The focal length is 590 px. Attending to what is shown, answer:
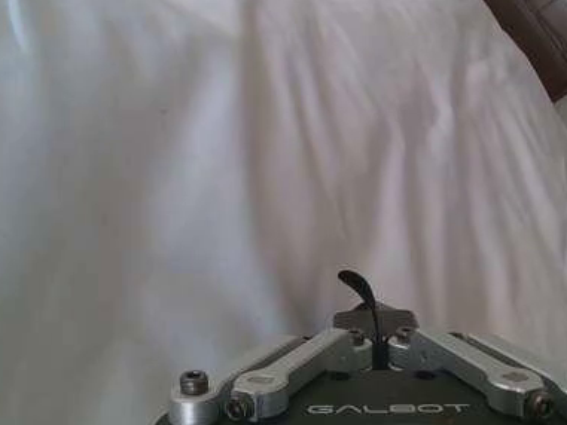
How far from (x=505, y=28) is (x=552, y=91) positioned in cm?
38.3

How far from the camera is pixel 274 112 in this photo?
29.7 cm

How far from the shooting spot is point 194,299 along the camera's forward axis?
0.20 meters

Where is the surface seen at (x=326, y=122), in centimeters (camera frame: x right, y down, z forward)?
(2.6, -5.3, 34.1)

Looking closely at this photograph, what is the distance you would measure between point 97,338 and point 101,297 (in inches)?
0.47

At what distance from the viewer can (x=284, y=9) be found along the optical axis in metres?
0.41

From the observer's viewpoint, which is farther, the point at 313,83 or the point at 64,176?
the point at 313,83

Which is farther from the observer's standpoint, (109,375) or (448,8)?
(448,8)

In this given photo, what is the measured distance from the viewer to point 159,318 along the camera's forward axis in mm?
184

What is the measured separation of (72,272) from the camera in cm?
16.6

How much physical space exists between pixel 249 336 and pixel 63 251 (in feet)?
0.23

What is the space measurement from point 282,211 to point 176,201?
0.06 metres

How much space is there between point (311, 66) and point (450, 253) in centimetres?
15.4

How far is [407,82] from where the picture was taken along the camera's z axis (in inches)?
19.87

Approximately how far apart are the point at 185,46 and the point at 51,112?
0.09 m

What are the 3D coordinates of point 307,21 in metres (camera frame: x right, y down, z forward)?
(0.018, -0.141, 0.427)

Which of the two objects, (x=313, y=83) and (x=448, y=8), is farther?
(x=448, y=8)

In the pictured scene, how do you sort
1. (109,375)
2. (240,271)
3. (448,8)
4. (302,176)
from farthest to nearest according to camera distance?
(448,8) → (302,176) → (240,271) → (109,375)

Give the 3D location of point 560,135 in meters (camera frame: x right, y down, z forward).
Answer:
(0.543, -0.150, 1.098)

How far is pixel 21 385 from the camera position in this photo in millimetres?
143

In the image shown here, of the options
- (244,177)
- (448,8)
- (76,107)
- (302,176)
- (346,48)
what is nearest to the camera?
(76,107)

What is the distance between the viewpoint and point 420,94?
517mm

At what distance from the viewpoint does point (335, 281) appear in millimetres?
263
